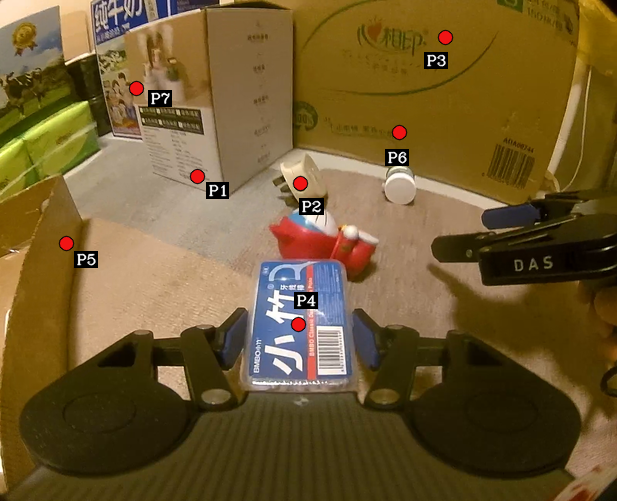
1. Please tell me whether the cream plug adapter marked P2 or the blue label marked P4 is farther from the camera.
cream plug adapter
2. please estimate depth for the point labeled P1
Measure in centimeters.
27.1
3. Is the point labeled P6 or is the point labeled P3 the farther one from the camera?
point labeled P6
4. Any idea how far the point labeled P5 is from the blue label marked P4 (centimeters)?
21.6
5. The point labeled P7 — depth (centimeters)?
23.5
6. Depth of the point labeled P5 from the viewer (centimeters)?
19.0
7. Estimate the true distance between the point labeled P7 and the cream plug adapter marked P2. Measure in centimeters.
20.8
